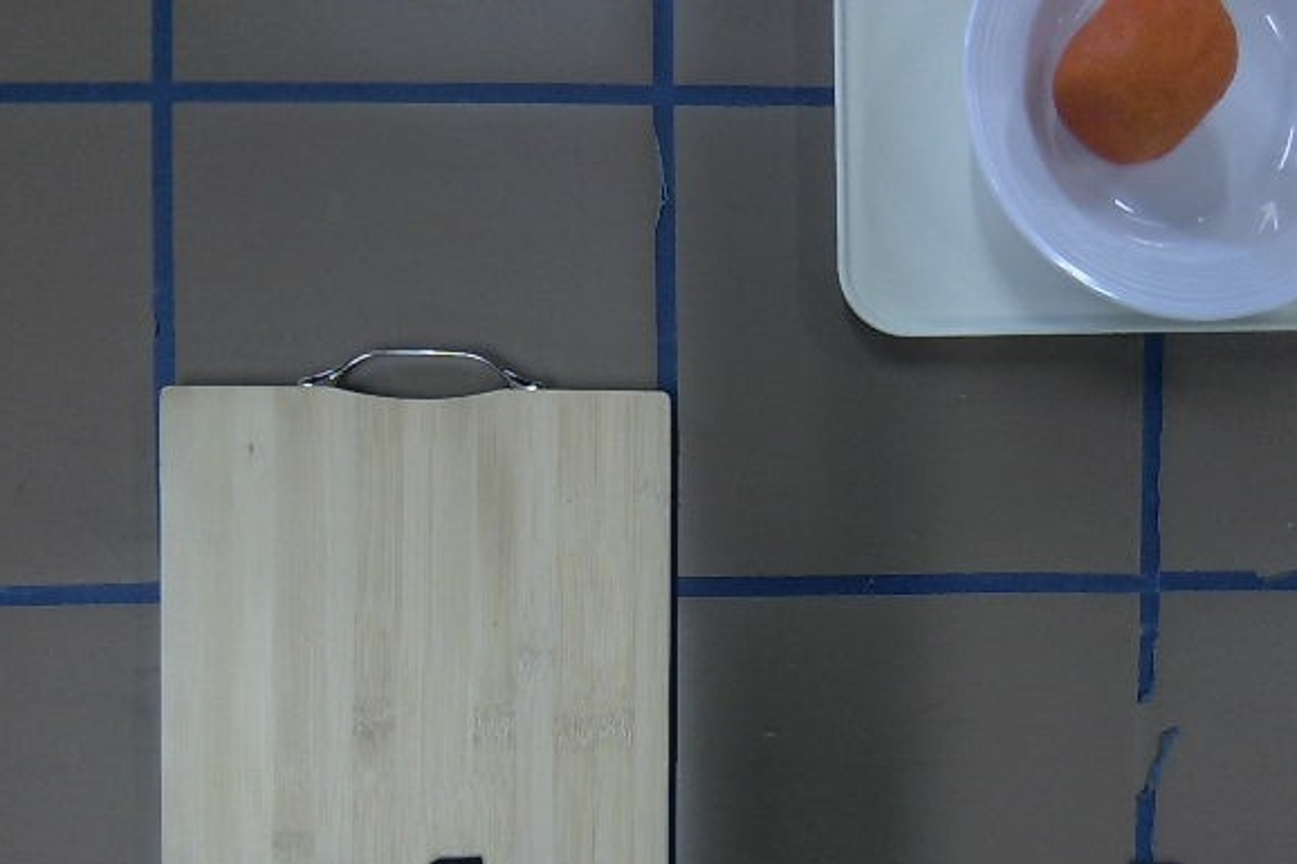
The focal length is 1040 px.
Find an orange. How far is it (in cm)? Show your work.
Pixel: (1145, 75)
Opposite edges: (1053, 83), (1233, 83)
Span in the image = 1233 - 1053 = 180 px
Physical span ≈ 7.5 cm
Distance from the camera = focal length * physical span / span in the image = 1040 * 7.5 / 180 = 43.3 cm
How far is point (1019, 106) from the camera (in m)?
0.479
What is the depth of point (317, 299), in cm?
49.8
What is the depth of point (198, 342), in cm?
49.8
